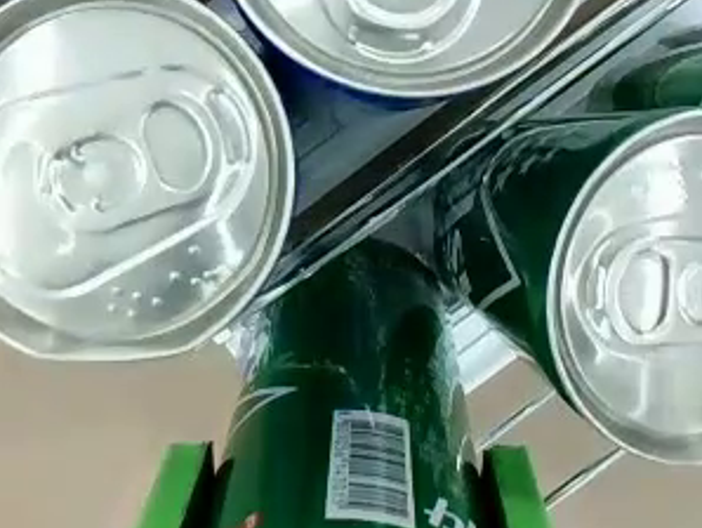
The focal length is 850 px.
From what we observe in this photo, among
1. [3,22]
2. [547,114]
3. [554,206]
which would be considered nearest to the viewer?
[3,22]

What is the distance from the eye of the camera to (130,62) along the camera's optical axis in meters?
0.103

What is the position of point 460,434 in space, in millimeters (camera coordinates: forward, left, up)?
(144, -19, -29)

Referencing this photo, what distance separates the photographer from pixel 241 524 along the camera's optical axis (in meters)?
0.111

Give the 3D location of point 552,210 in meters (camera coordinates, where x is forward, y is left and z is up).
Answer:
(0.119, -0.029, 0.008)

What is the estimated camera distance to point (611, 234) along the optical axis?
112 millimetres

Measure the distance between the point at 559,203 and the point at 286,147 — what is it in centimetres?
4.0

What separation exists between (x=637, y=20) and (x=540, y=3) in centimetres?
15.6

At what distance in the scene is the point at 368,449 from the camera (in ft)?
0.397

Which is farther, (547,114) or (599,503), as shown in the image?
(599,503)

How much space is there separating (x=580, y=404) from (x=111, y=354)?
0.064 m

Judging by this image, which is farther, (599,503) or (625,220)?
(599,503)

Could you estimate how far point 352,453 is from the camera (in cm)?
12.0

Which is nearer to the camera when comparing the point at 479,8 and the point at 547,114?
the point at 479,8

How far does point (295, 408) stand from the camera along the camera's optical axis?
0.135 meters

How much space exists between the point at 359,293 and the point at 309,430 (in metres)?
0.058

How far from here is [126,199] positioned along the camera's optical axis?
0.106 m

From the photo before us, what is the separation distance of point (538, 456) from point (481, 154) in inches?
3.92

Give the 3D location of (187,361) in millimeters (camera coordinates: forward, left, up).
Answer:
(254, 50, -30)

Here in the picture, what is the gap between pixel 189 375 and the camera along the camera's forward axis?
0.836ft

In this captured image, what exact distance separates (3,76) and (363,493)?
73 mm

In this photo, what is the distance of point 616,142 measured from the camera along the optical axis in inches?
4.49

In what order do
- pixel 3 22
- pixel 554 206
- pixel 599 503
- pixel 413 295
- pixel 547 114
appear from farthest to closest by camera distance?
pixel 599 503, pixel 547 114, pixel 413 295, pixel 554 206, pixel 3 22
